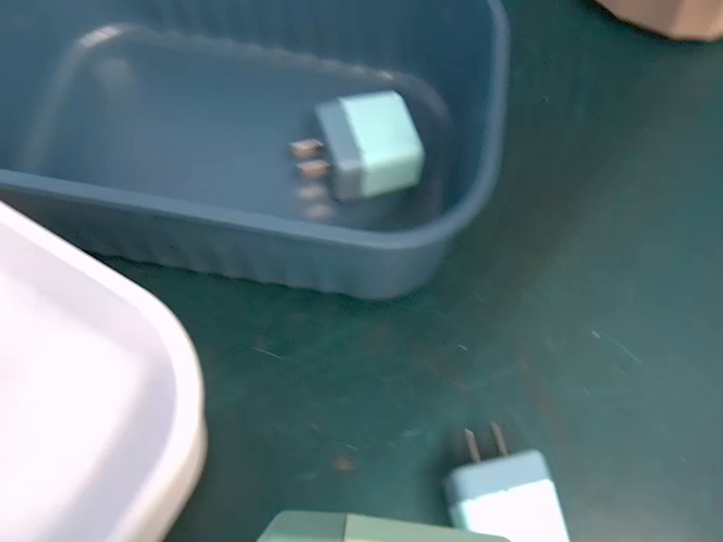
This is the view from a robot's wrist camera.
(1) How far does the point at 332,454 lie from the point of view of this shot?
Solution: 22.8 centimeters
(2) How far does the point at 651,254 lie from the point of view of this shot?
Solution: 28.5 centimeters
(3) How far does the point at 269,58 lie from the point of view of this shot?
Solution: 33.2 centimeters
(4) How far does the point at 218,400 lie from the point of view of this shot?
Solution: 23.8 centimeters
